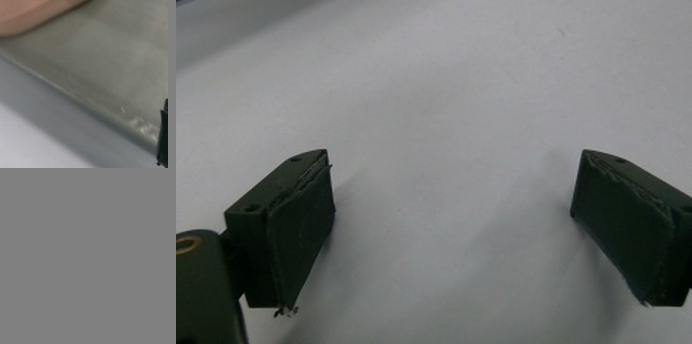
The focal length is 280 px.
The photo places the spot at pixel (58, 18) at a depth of 36.2 cm.
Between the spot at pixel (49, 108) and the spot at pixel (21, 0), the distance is 14.3 cm.
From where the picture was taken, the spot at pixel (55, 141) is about 24.8 cm away.
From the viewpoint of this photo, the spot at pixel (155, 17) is 38.8 cm away.
